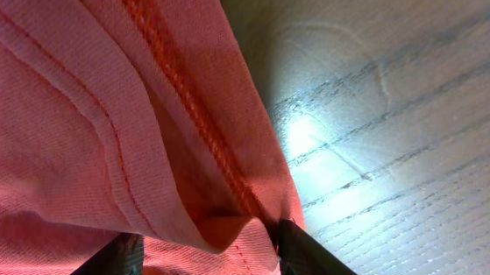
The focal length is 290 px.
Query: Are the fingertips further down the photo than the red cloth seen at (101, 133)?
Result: yes
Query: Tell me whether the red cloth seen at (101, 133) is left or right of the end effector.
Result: left
